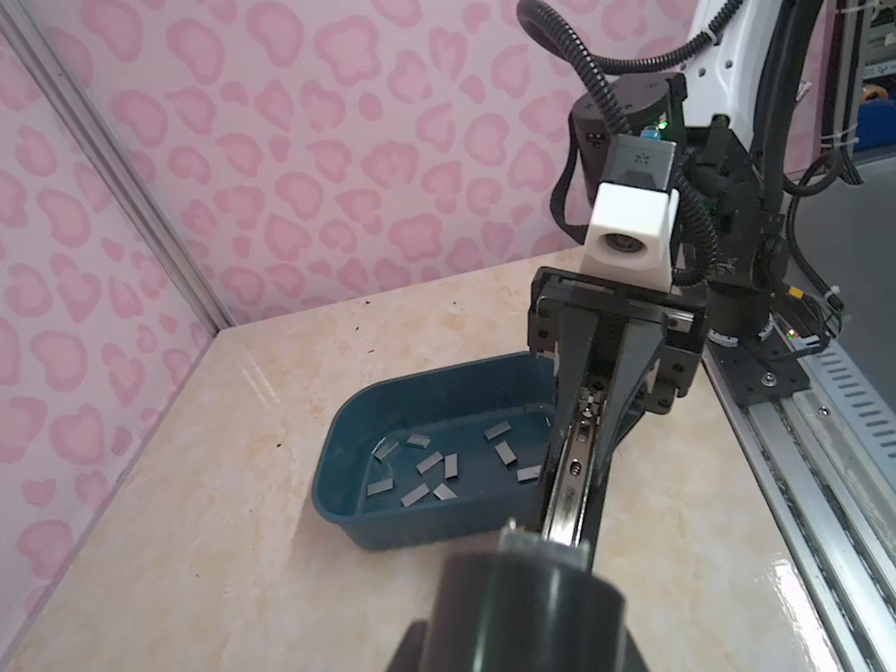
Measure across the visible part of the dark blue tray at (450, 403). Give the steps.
Physical span ≈ 16.9 cm
Edges: (422, 373), (449, 538)
Apparent span = √((449 − 422)² + (538 − 373)²) = 167 px
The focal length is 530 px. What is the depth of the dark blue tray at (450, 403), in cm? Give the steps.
Distance from the camera = focal length × physical span ÷ apparent span = 530 × 16.9 ÷ 167 = 53.6 cm
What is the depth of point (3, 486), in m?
0.552
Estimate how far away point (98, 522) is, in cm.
60.5
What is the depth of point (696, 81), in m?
0.365
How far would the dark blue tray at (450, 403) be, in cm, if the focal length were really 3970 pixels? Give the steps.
Distance from the camera = focal length × physical span ÷ apparent span = 3970 × 16.9 ÷ 167 = 401.8 cm
